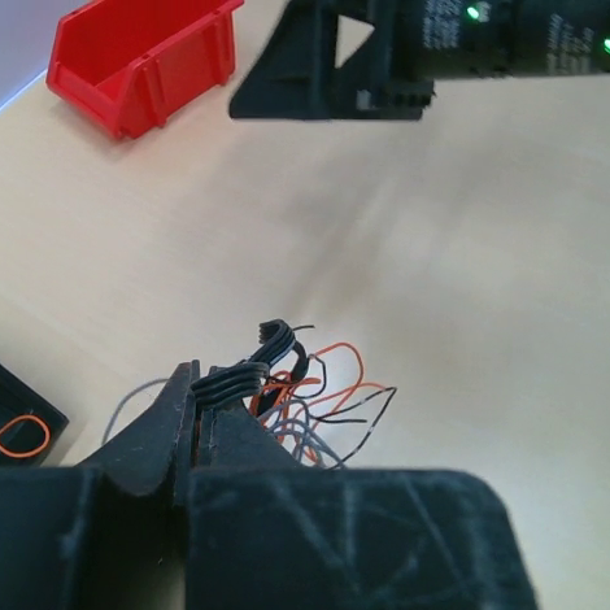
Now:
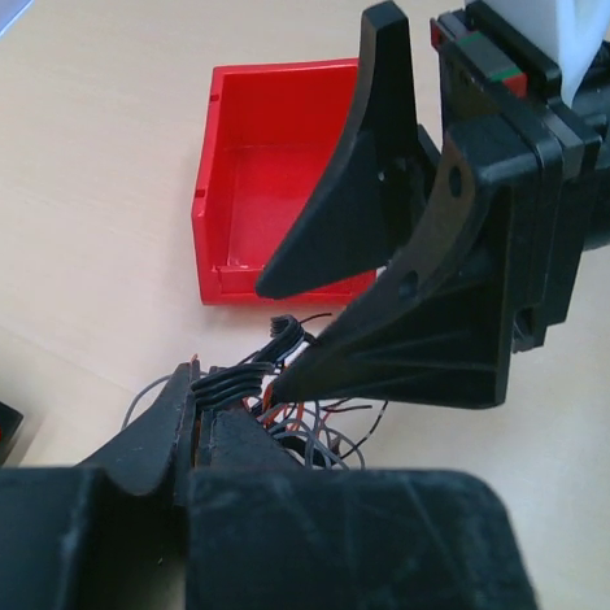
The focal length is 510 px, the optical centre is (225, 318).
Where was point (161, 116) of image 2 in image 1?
[225, 142]
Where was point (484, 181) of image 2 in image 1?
moved
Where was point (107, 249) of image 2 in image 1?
[162, 265]
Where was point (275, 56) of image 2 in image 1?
hidden
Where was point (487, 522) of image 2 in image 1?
on the gripper
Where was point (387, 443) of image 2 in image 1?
hidden
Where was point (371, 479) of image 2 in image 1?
on the gripper
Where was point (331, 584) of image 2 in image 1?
on the gripper
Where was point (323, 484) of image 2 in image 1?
on the gripper
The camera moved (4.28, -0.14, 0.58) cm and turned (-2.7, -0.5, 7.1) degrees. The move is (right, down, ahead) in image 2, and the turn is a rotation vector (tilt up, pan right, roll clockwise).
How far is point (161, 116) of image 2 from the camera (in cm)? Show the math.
In image 1: (225, 142)
Lens distortion: small
Without the rotation = (225, 142) rotated by (2.7, 0.5, -7.1) degrees = (206, 116)
Shift in x = 206 − 161 = 45 px
Pixels from centre = 206 − 225 = -19 px
Depth = (focal length × move right − pixels from centre × move ahead) ÷ shift = (510 × 4.28 − (-19) × 0.58) ÷ 45 = (2182.8 − (-11.02)) ÷ 45 = 2193.82 ÷ 45 = 48.8 cm
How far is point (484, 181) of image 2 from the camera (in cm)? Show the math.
In image 1: it moved, so can't triangulate
Depth by eye ≈ 10.5 cm
